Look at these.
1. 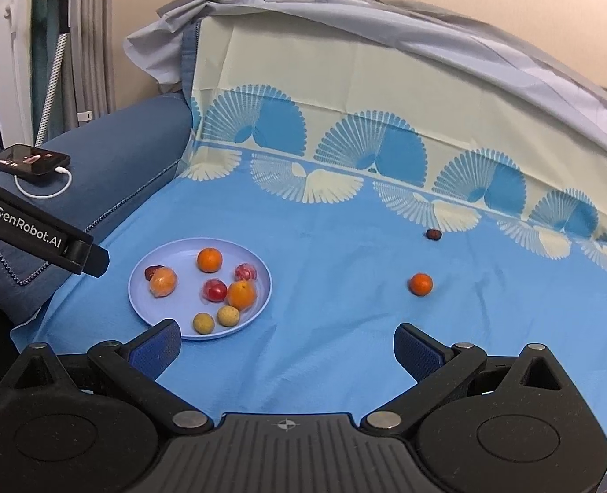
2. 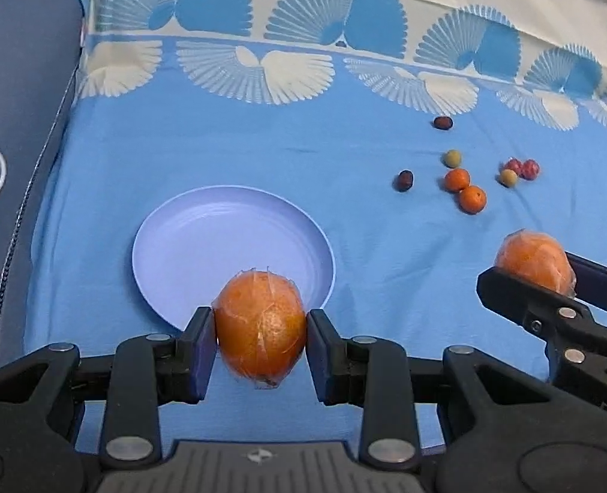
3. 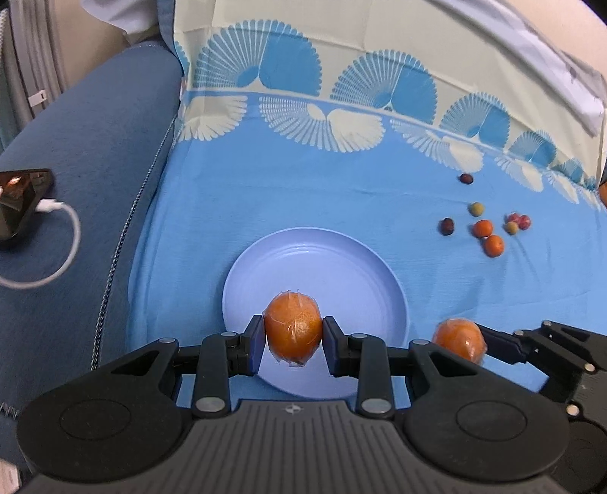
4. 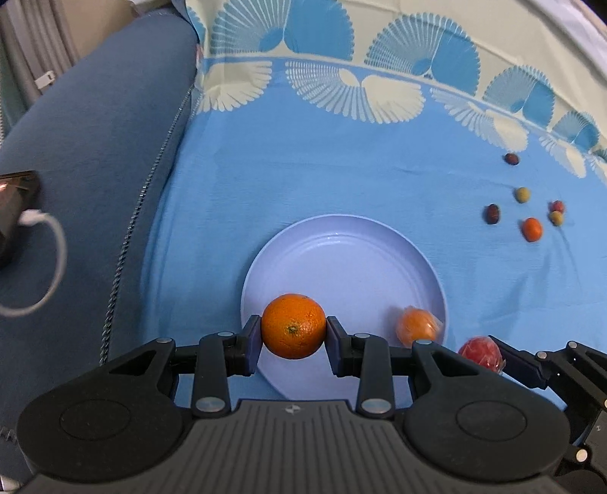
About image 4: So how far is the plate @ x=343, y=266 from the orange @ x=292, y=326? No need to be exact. About 16 centimeters.
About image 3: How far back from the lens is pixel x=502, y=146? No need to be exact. Depth: 65 centimeters.
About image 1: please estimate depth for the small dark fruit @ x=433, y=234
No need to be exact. 62 centimeters or so.
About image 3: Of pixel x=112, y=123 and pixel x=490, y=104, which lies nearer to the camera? Pixel x=112, y=123.
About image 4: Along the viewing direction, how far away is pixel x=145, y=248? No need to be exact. Around 28 centimeters.
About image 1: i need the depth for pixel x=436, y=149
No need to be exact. I'd say 73 centimeters.
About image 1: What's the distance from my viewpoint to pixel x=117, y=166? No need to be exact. Roughly 51 centimeters from the viewpoint.
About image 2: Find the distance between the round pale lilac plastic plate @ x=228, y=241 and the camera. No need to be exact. That's 47 centimeters.
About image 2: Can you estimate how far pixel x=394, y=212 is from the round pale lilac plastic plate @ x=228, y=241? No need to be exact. 21 centimeters or so.
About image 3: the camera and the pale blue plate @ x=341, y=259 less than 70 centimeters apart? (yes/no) Yes
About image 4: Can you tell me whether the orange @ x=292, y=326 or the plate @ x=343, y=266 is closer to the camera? The orange is closer to the camera.
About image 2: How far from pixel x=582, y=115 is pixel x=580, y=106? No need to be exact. roughly 5 centimeters
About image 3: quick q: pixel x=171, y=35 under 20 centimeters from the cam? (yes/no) No
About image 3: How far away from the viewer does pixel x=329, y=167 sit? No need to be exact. 46 centimeters, roughly.
